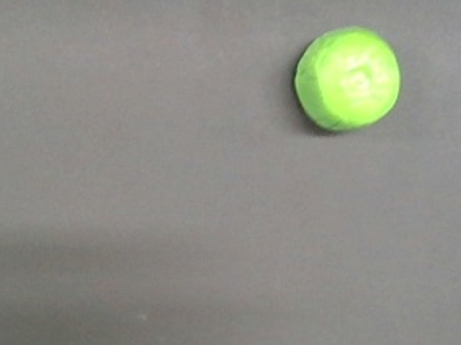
- width across the apple @ (349, 80): 7.5 cm
- depth of the apple @ (349, 80): 43.0 cm
